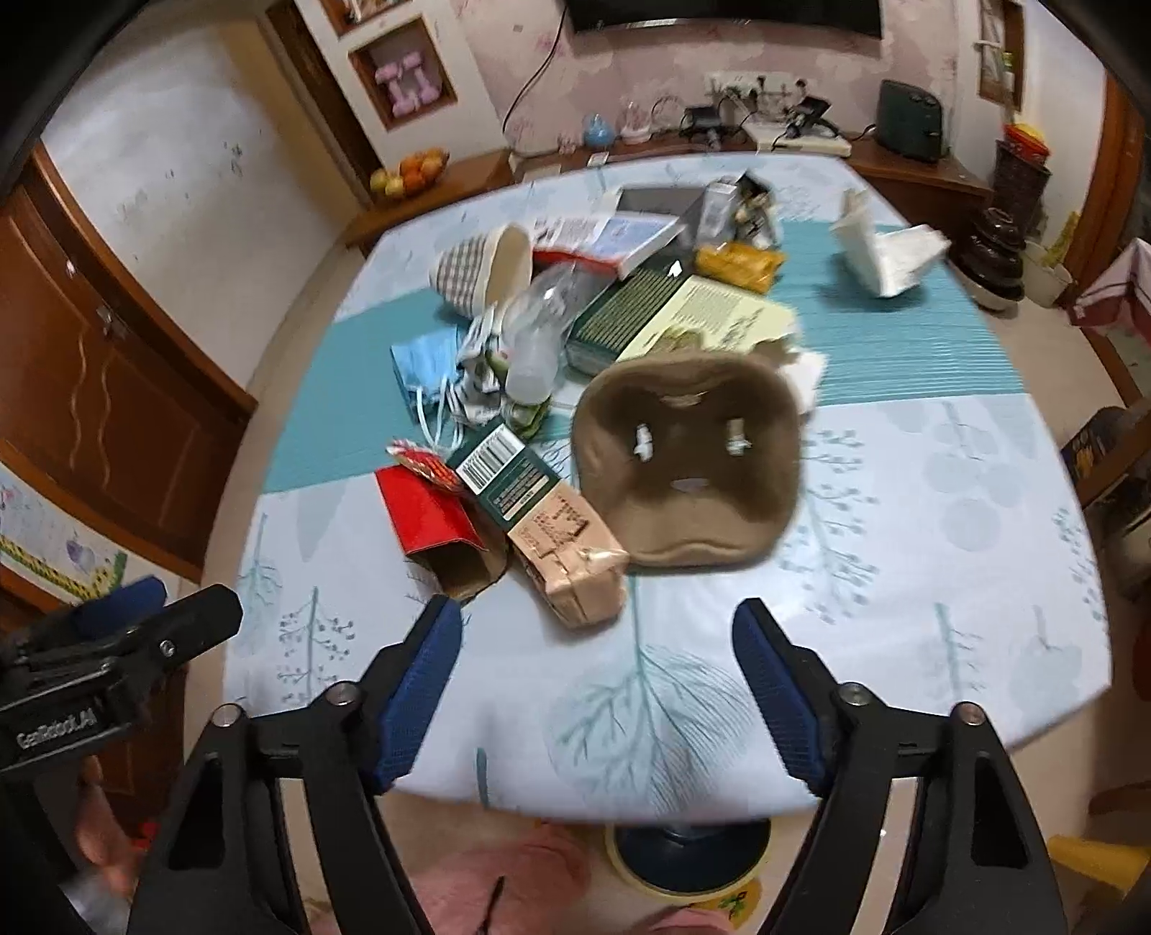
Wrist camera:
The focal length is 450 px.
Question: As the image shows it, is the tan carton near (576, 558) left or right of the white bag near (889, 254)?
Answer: left

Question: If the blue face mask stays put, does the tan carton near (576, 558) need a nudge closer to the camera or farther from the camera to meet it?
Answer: farther

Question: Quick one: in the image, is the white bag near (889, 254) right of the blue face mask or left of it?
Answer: right

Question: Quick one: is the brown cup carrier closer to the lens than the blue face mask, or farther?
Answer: closer

